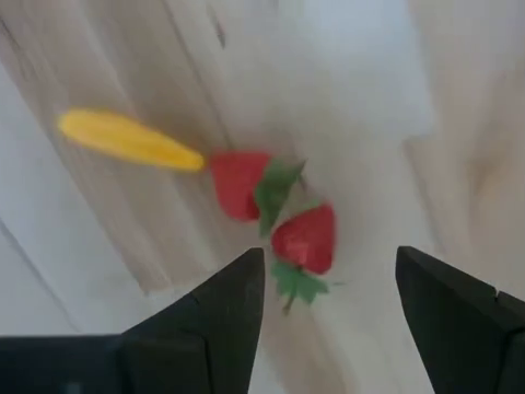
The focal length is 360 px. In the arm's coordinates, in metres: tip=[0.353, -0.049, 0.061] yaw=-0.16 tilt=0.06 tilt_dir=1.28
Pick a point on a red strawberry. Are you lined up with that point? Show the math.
Red strawberry: at (304, 235)
Going straight down, the gripper lands at: (316, 193)
Offset right in the image ≈ -0.007 m
Offset up in the image ≈ -0.012 m
Image right, in the arm's axes = (cos(yaw), sin(yaw)) = (cos(-0.16), sin(-0.16)) = (0.987, -0.159)
Image up, in the arm's axes = (-sin(yaw), cos(yaw)) = (0.159, 0.987)
Move = offset right · image right + offset up · image up = -0.007 · (0.987, -0.159) + (-0.012) · (0.159, 0.987) = (-0.009, -0.011) m
Goal = tip + move = (0.353, -0.049) + (-0.009, -0.011) = (0.344, -0.060) m
Distance to move = √((-0.009)² + (-0.011)²) = 0.014 m
Lined up (within 0.02 m)? 0.014 < 0.02, so yes
